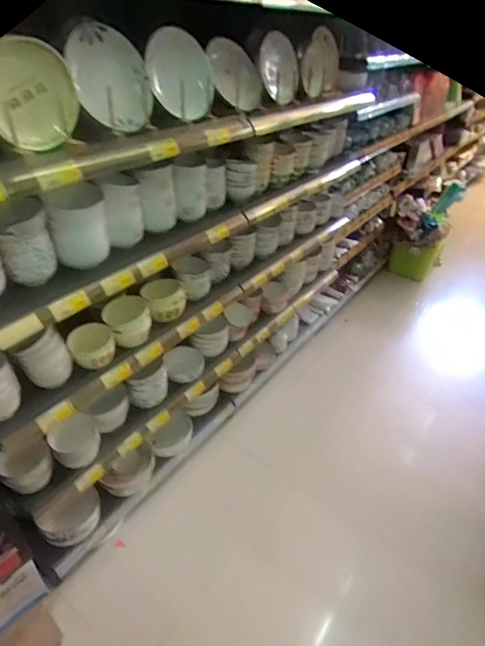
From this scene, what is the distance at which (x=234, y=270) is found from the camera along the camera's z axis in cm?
162.2

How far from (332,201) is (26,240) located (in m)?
1.563

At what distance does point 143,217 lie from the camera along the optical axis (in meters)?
1.136

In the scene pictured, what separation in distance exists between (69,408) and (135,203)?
550mm

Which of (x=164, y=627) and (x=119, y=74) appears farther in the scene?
(x=164, y=627)

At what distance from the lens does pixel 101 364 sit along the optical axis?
1.120 m

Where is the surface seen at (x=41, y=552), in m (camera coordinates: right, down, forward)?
(-0.618, 0.707, 1.291)

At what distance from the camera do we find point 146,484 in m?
1.569

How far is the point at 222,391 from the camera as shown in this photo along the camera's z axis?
185.3 centimetres

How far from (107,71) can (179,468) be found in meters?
1.357

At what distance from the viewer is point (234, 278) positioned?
1572mm

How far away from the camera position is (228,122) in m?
1.161

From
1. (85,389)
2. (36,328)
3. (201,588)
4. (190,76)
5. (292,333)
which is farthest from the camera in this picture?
(292,333)

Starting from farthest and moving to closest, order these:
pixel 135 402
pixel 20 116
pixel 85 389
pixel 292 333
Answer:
1. pixel 292 333
2. pixel 135 402
3. pixel 85 389
4. pixel 20 116

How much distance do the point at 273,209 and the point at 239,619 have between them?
149.6 centimetres

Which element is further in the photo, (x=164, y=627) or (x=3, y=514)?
(x=164, y=627)

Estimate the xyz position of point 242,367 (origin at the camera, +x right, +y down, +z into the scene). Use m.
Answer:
(0.001, 0.200, 1.893)

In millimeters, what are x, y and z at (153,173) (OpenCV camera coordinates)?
(-231, -385, 1081)

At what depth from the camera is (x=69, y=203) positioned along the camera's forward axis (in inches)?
36.95

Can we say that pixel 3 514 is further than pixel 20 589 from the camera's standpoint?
No

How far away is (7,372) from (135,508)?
82.3 centimetres

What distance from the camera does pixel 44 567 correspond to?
1.304 meters

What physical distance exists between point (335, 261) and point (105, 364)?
5.539ft
